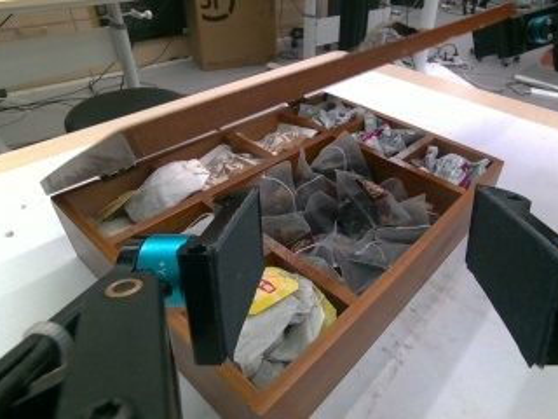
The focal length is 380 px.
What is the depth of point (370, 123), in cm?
34.6
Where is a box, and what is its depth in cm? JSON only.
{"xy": [231, 27], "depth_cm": 243.8}
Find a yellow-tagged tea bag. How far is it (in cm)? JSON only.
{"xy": [278, 283], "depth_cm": 18.9}
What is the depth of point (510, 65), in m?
3.075
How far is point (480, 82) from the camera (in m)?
2.688
